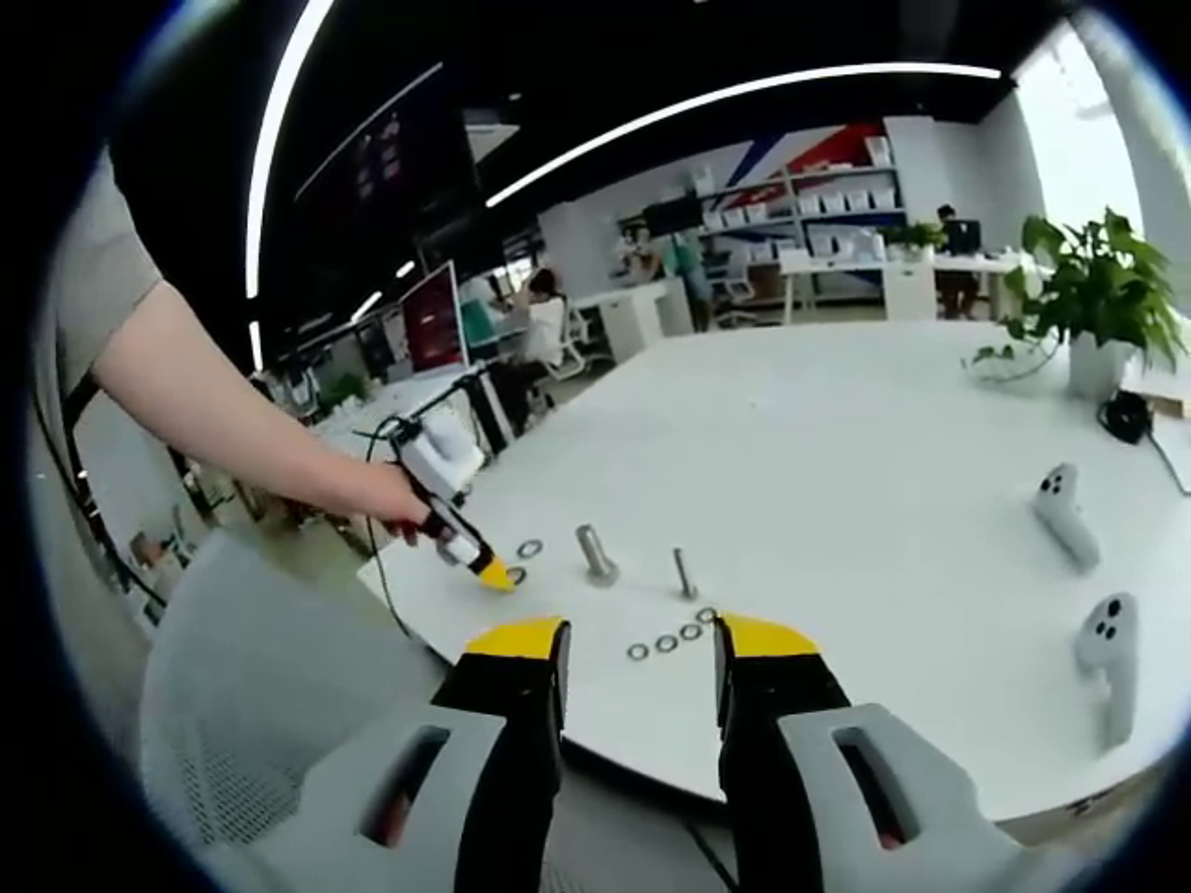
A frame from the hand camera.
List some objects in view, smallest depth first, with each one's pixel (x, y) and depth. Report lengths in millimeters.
1. metal bolt: [602, 572]; 391 mm
2. green potted plant: [918, 240]; 2233 mm
3. green potted plant: [348, 384]; 2829 mm
4. white office chair: [734, 289]; 4810 mm

